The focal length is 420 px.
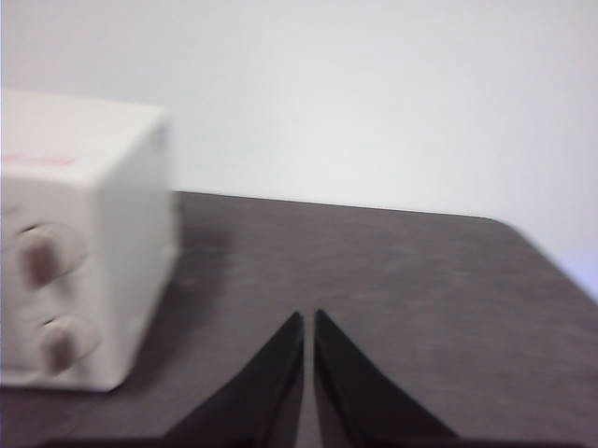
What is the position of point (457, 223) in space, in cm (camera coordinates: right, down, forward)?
(28.3, 0.1, 79.1)

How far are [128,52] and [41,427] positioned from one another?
0.53m

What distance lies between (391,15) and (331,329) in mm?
645

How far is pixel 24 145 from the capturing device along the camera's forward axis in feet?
0.92

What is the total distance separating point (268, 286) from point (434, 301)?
217mm

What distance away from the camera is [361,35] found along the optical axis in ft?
2.13

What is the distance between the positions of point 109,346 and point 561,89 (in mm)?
757

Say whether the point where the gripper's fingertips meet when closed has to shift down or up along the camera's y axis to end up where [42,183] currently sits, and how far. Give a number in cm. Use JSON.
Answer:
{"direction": "up", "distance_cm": 5.2}

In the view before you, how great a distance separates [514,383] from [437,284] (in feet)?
0.57

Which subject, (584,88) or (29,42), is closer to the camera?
(29,42)

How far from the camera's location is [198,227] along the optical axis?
636 millimetres

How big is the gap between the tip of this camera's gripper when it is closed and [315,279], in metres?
0.43

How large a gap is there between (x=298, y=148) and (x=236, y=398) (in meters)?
0.67

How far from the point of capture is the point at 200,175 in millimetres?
737

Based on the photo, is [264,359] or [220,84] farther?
[220,84]

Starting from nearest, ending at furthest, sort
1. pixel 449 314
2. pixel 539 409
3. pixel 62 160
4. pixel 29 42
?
1. pixel 62 160
2. pixel 539 409
3. pixel 449 314
4. pixel 29 42

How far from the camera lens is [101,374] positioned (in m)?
0.32

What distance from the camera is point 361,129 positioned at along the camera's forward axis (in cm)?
71.4

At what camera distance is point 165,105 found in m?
0.68

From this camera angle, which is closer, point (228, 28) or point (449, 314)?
point (449, 314)

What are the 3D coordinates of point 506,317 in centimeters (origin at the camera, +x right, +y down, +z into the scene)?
(25.5, 12.1, 53.8)

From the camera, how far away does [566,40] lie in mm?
668

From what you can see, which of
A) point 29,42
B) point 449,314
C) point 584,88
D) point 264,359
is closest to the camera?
point 264,359

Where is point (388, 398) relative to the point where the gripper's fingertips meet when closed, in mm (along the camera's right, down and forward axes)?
(14, 2, -48)

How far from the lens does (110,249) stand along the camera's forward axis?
28.3cm

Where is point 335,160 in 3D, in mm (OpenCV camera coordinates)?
(52, -110, 736)

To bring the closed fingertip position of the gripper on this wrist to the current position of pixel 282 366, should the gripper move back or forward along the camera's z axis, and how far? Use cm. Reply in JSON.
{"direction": "back", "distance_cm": 3.6}
